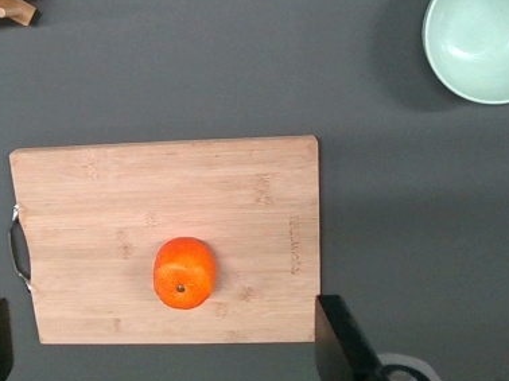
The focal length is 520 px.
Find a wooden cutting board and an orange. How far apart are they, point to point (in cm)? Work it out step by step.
Wooden cutting board: pixel (100, 208), depth ≈ 57.3 cm
Orange: pixel (186, 268), depth ≈ 52.5 cm
Gap in the image plane ≈ 11.0 cm
Depth gap = 57.3 − 52.5 = 4.8 cm
Total distance = √(gap in the image plane² + depth gap²) = √(11.0² + 4.8²) = 12.0 cm
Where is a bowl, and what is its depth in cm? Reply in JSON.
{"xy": [504, 20], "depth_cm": 49.5}
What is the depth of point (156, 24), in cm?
53.3
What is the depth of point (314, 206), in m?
0.55
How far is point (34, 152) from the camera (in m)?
0.56
